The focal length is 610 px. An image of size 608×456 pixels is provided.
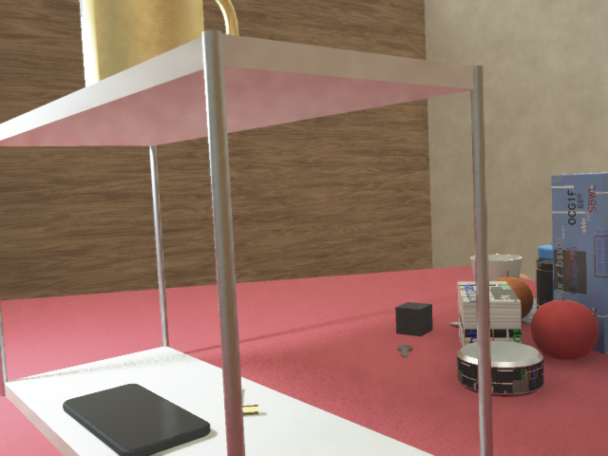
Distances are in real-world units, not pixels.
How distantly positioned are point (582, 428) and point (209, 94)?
435 mm

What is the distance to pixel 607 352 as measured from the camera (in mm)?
716

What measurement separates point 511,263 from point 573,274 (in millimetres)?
202

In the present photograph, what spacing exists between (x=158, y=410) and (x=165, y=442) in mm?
67

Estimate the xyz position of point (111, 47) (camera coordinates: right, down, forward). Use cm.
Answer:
(-13.1, -12.3, 41.4)

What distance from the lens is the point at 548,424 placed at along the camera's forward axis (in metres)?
0.528

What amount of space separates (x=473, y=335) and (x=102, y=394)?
40.7cm

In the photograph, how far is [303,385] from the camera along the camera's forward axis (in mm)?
658

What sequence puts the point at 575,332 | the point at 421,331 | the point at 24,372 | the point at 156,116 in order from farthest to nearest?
the point at 421,331 → the point at 24,372 → the point at 575,332 → the point at 156,116

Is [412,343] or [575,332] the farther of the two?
[412,343]

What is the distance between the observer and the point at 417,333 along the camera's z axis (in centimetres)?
83.6

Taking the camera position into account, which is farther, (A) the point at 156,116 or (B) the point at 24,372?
(B) the point at 24,372

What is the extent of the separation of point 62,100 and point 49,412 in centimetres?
30.4

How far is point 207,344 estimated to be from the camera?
0.847 metres

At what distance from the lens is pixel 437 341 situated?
0.806m

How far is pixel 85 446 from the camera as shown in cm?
49.1

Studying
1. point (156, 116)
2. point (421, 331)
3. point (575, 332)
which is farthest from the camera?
point (421, 331)

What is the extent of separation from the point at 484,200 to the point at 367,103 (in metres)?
0.109

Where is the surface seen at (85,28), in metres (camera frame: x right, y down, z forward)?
(-0.154, -0.141, 0.431)

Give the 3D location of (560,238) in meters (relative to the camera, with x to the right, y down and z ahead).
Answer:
(0.315, 0.013, 0.750)

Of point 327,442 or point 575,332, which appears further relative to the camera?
point 575,332

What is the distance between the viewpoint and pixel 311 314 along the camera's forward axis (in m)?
1.001

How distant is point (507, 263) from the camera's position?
0.940 metres
